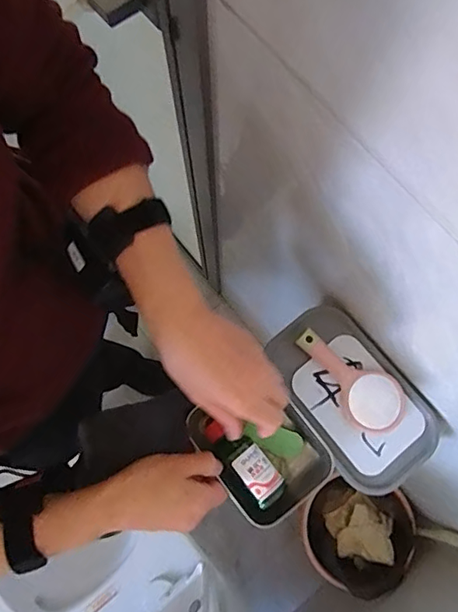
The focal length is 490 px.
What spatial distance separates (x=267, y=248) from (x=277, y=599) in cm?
84.2

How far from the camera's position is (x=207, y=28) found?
1.354 ft

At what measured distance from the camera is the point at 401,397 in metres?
0.57

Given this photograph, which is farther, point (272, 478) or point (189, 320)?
point (272, 478)

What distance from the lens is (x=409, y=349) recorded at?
0.53m

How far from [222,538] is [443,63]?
1.20 m

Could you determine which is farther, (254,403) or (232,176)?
(232,176)

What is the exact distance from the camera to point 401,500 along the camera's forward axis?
3.353ft

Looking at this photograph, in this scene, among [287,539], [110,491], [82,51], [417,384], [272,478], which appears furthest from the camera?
[287,539]

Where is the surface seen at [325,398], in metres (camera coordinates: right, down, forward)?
(0.112, 0.106, 0.580)

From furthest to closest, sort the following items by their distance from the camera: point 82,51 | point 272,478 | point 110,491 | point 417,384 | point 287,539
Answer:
point 287,539 → point 417,384 → point 272,478 → point 110,491 → point 82,51

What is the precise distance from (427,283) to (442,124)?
6.33 inches

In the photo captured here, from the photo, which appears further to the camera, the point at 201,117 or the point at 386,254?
the point at 201,117

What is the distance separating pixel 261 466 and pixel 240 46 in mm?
384

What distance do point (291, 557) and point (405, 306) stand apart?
90.6 centimetres

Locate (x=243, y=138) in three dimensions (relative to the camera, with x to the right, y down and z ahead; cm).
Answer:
(1.5, -17.6, 51.0)

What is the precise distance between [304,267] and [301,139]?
23.0 cm

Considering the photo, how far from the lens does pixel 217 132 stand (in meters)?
0.56

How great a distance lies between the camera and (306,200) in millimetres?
493

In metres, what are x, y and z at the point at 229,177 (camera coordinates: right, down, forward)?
(0.000, -0.165, 0.623)

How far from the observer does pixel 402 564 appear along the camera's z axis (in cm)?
103.1

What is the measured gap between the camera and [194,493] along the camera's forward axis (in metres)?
0.45

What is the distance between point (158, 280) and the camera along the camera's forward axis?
15.17 inches
